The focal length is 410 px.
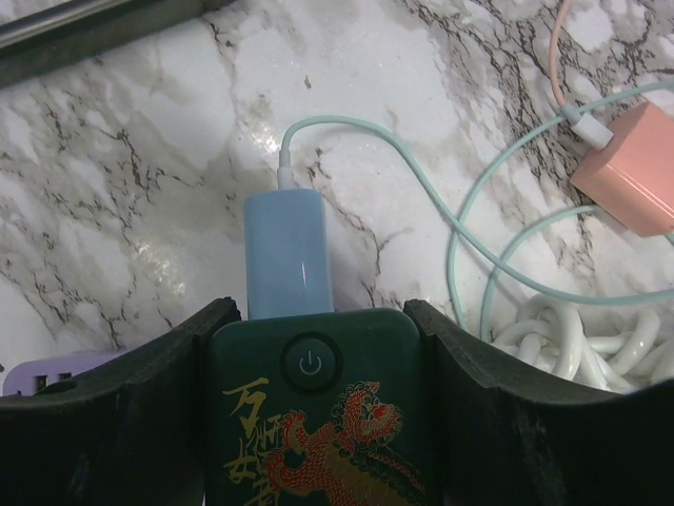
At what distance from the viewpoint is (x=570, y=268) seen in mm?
199

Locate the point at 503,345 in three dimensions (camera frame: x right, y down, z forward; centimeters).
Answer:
(7.4, 4.0, 18.5)

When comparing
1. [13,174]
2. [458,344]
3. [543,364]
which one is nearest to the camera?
[458,344]

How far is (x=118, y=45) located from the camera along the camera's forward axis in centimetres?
19.0

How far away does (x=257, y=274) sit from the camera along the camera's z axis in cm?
12.7

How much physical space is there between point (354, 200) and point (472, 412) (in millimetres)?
131

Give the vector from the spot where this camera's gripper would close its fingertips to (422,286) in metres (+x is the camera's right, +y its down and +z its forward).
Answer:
(0.045, -0.005, 0.048)

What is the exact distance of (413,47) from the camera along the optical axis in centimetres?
19.7

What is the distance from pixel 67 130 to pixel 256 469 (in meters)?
0.180

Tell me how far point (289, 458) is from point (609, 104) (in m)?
0.214

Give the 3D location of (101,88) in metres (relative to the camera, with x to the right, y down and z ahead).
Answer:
(-0.112, -0.078, 0.192)

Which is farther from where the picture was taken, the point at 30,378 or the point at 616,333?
the point at 616,333

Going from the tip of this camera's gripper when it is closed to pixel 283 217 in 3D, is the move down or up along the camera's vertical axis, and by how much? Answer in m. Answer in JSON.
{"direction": "up", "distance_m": 0.032}

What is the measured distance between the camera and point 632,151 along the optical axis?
171 millimetres

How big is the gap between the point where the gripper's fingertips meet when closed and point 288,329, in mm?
45

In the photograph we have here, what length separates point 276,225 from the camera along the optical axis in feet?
0.429

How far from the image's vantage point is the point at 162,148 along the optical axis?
193 millimetres

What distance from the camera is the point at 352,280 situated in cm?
19.5

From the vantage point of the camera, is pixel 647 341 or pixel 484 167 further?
pixel 484 167

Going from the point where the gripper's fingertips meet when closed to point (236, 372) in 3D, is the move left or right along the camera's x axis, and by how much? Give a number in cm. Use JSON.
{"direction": "left", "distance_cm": 1.9}

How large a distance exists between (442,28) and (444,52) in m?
0.011

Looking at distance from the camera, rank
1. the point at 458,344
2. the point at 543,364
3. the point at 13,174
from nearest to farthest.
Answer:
the point at 458,344
the point at 543,364
the point at 13,174

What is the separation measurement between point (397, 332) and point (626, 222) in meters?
0.152

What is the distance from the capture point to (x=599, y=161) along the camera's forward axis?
181 mm

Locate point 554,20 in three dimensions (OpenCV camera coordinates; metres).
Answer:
(0.105, -0.114, 0.199)

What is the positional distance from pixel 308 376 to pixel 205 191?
124 millimetres

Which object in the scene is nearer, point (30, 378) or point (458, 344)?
point (458, 344)
